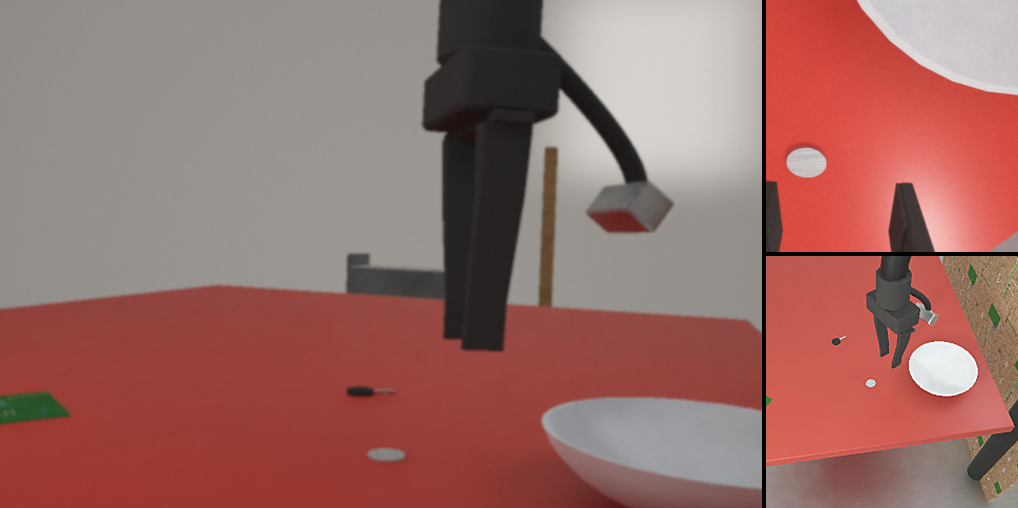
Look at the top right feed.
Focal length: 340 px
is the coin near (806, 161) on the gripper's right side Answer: No
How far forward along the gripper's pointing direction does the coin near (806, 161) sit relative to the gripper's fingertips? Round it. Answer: About 7 cm
